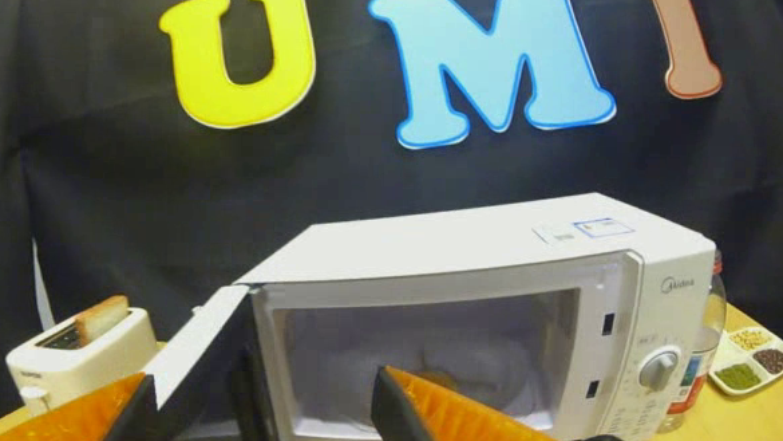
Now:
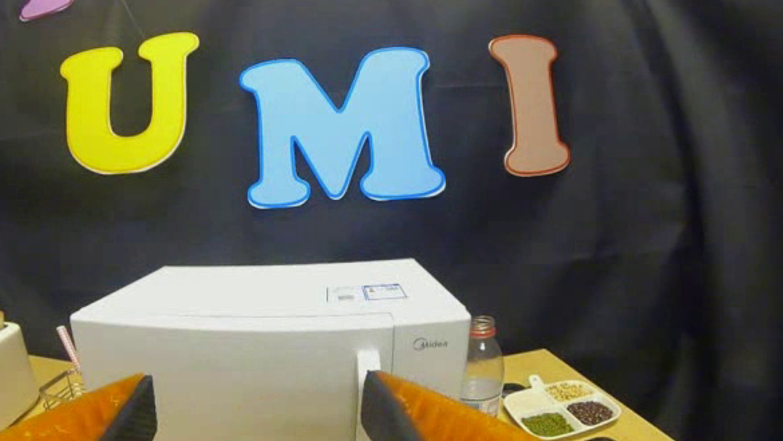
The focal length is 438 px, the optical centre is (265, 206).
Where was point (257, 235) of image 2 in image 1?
[414, 180]
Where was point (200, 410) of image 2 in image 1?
hidden
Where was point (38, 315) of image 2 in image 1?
[166, 297]
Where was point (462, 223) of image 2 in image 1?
[634, 155]
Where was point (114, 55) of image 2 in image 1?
[219, 1]
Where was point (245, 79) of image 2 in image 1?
[375, 8]
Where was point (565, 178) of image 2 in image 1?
[720, 102]
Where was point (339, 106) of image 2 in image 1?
[487, 28]
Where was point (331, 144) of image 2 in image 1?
[485, 70]
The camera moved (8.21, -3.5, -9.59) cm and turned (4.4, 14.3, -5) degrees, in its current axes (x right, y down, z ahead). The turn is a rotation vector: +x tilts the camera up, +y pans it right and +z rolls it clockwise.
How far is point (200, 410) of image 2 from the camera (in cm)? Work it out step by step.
Same point in image 1: hidden, so can't triangulate
Depth ~ 38.3 cm
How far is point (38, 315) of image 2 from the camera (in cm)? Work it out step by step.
Same point in image 1: (166, 297)
Lens distortion: too large to triangulate
Depth ~ 83.1 cm
